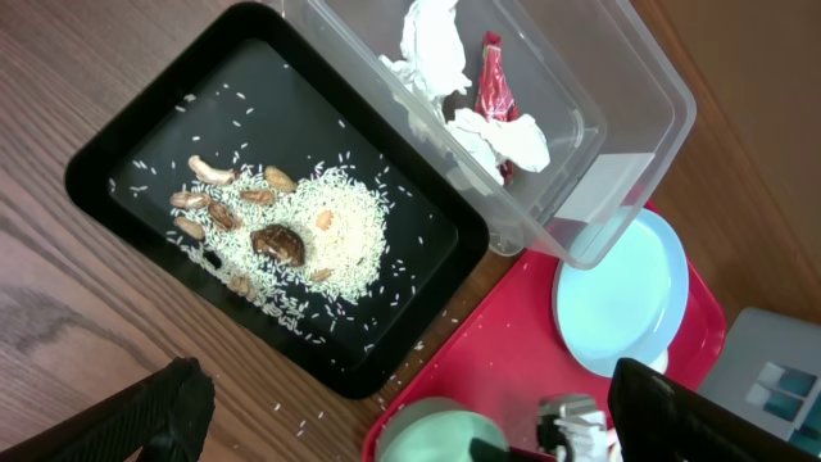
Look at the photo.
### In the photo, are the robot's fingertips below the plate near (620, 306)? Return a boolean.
true

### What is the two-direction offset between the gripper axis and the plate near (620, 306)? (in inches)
9.2 to the right / 8.1 down

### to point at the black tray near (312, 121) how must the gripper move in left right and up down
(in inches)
3.2 to the left / 0.2 up

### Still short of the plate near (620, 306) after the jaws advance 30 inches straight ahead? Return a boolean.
false

